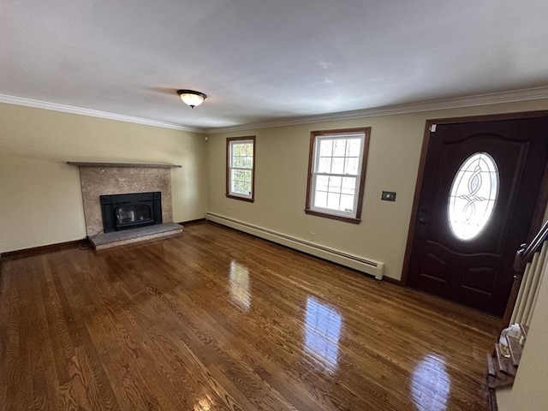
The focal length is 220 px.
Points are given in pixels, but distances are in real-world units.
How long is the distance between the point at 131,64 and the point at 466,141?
3.49m

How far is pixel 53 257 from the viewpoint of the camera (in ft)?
11.5

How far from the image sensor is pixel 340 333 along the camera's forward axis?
2.14m

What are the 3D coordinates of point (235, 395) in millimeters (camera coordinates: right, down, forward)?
(-265, 1292, 1518)

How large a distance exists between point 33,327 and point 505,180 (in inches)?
188

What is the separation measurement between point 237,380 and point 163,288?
1611 millimetres

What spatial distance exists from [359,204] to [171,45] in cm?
288

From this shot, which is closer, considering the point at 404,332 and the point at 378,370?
the point at 378,370

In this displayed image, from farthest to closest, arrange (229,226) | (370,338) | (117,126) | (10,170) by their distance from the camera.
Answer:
(229,226) → (117,126) → (10,170) → (370,338)

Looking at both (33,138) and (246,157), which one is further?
(246,157)

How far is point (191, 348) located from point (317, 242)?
99.2 inches

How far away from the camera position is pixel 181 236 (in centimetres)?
470

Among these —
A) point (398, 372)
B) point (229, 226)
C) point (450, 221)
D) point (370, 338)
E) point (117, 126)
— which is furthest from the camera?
point (229, 226)

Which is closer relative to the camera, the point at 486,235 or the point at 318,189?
the point at 486,235

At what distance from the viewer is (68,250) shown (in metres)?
3.77

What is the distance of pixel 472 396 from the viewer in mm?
1579

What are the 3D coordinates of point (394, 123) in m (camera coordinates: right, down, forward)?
(1.60, -1.09, 2.96)

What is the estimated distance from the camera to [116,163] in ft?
13.6

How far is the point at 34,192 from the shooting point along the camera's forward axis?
3.48 metres

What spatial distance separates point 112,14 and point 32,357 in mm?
2511

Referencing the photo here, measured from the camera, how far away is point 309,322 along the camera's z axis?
229 centimetres

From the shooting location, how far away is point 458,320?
241cm

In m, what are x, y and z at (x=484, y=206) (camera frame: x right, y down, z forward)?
(2.31, 0.01, 2.44)
